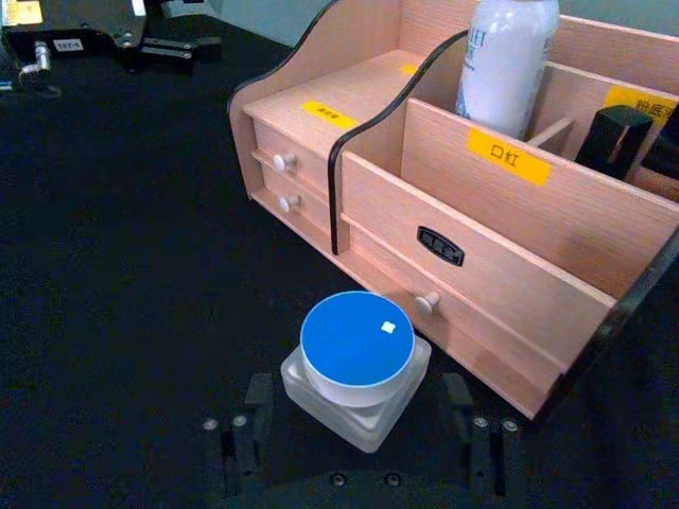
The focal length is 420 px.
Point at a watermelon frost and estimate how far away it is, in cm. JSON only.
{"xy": [358, 344], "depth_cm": 19.4}
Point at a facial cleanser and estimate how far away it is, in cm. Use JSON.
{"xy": [508, 58], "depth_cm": 21.7}
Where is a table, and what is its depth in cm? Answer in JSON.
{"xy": [128, 266], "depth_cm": 31.4}
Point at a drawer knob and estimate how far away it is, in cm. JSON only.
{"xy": [427, 302], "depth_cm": 24.5}
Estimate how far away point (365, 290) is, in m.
0.29
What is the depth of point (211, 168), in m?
0.40
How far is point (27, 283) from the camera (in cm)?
30.4
